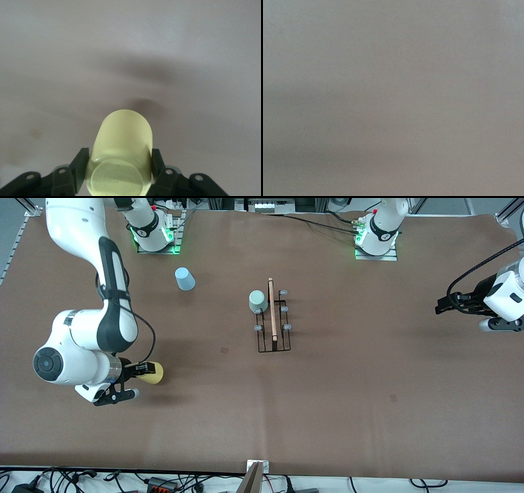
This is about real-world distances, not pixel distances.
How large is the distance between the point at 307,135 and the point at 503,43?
0.337 metres

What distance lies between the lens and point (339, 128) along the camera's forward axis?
1.800 ft

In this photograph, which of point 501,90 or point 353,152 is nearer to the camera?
point 501,90

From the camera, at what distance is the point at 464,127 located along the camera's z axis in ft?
1.729

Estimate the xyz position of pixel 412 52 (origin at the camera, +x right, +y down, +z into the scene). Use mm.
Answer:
(29, -67, 518)

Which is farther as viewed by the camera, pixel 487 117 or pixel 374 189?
pixel 374 189

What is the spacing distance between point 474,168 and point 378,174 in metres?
0.159

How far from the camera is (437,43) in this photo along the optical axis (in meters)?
0.512

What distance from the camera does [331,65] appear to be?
534mm

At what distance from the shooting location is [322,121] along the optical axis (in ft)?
1.803

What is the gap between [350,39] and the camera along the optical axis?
0.525 metres

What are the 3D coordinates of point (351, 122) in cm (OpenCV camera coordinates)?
(-6.5, 3.9, 54.5)

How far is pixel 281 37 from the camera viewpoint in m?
0.536

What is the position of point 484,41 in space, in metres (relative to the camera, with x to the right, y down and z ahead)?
(0.137, -0.085, 0.504)

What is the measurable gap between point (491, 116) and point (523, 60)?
0.098 metres

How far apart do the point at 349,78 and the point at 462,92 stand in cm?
17.5

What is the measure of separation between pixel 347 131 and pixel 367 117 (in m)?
0.041

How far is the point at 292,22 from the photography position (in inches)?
20.88

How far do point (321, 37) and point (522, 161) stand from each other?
1.213 ft

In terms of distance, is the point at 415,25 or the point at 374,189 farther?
the point at 374,189

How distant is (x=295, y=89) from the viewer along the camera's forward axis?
54.6 cm
